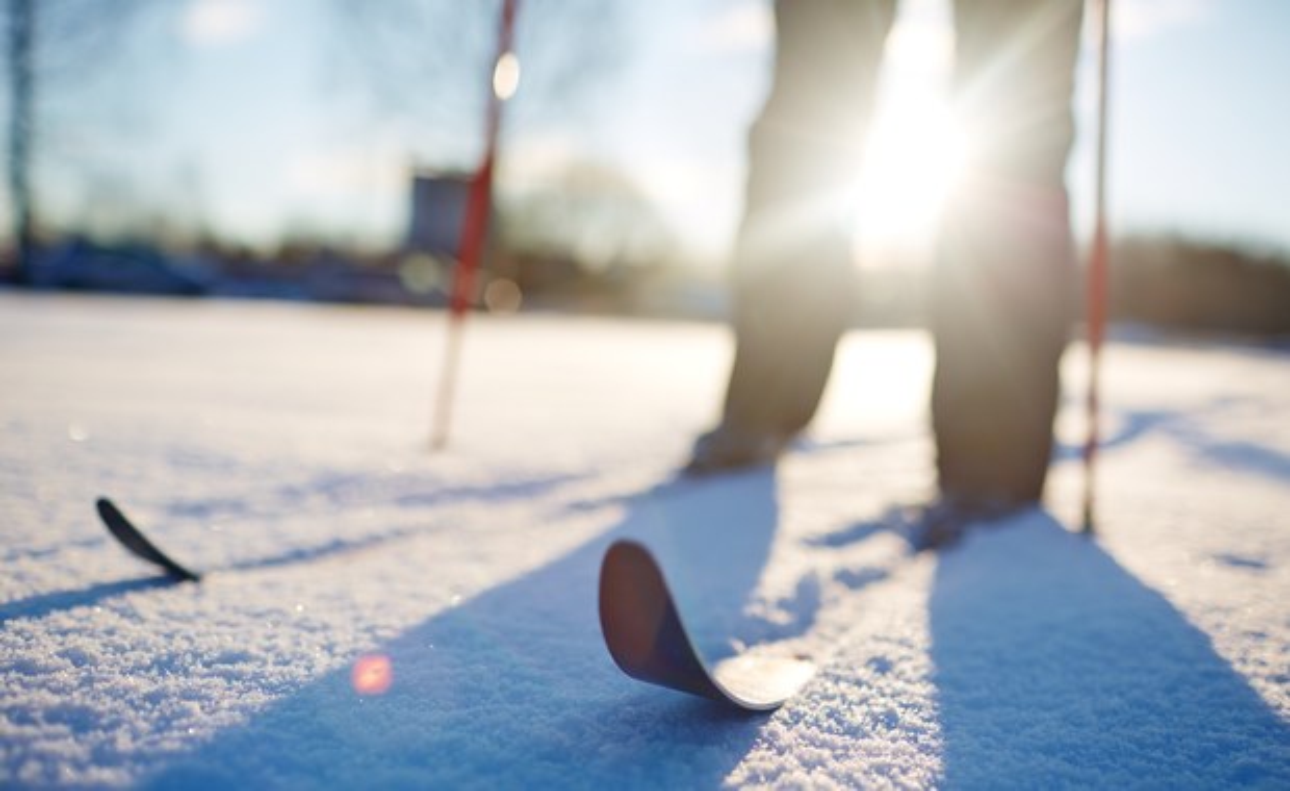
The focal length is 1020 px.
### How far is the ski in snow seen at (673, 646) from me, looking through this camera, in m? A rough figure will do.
roughly 0.51m

